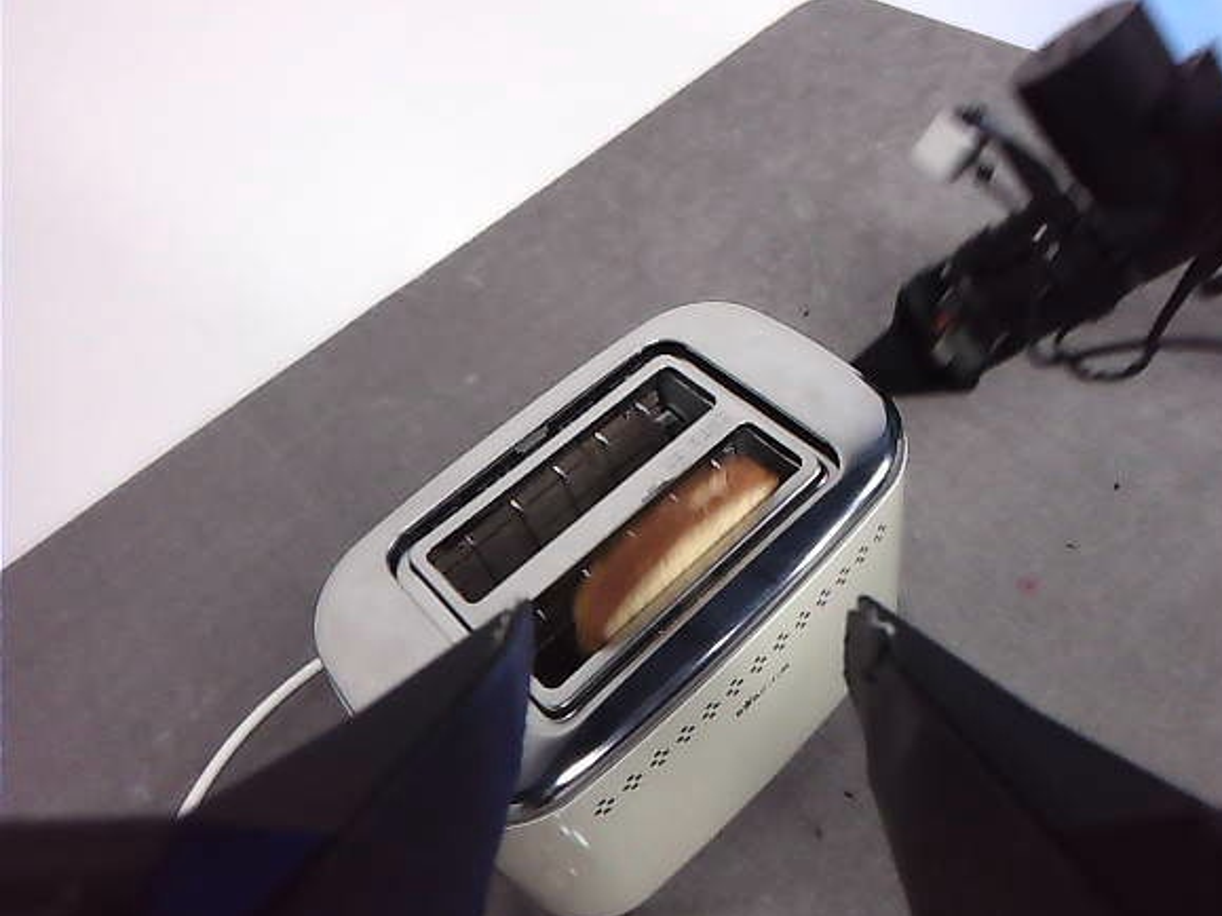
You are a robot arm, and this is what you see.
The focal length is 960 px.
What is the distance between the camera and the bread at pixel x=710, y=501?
40 cm
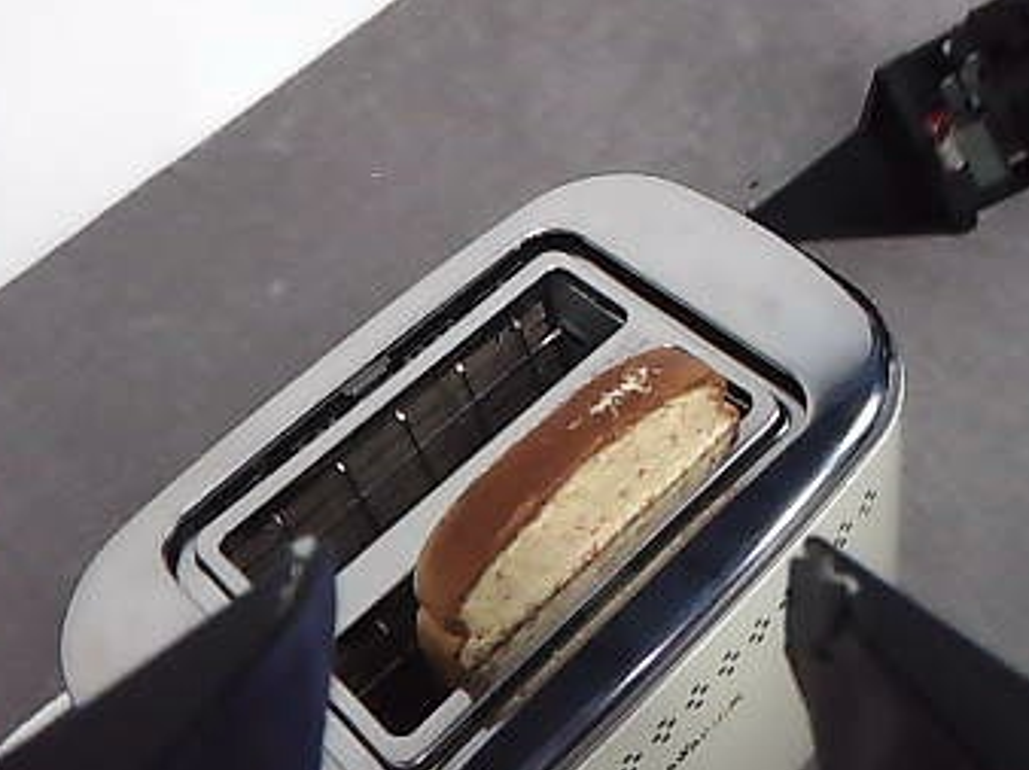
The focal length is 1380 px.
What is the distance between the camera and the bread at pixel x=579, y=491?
36 cm
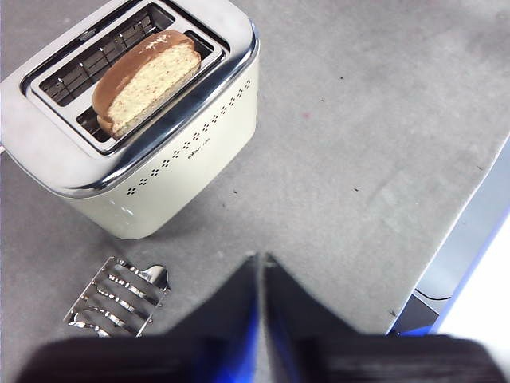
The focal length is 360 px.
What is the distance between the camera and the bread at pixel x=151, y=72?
30 cm
